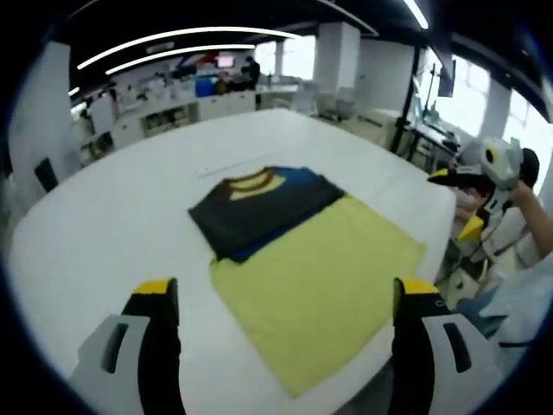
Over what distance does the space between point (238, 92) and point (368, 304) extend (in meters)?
2.533

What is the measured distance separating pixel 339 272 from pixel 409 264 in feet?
0.499

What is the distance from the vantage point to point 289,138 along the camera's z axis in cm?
71.5

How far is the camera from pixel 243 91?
2.181 meters

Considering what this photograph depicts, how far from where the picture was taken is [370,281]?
25.8 cm

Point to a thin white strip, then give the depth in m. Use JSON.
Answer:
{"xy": [233, 164], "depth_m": 0.527}

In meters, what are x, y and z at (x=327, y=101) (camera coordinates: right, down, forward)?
(0.864, -1.996, 3.144)

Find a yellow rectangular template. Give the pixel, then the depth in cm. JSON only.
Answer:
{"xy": [324, 290], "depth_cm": 25.0}

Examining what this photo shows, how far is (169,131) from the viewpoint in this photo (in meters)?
0.805

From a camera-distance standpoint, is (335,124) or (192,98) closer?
(192,98)

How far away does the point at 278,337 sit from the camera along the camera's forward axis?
0.630 ft

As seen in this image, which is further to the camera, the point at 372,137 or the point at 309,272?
the point at 372,137

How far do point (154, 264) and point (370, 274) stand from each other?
0.377 meters

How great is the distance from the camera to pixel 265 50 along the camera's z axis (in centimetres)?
448.0

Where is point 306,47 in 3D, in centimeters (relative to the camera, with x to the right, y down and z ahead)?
(63.8, -444.6, 379.6)

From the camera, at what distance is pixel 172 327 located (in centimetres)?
6.5

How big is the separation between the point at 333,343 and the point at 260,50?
6.789 meters

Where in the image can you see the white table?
[112, 225]

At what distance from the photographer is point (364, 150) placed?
69.1 centimetres

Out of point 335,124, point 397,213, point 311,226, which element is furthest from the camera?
point 335,124
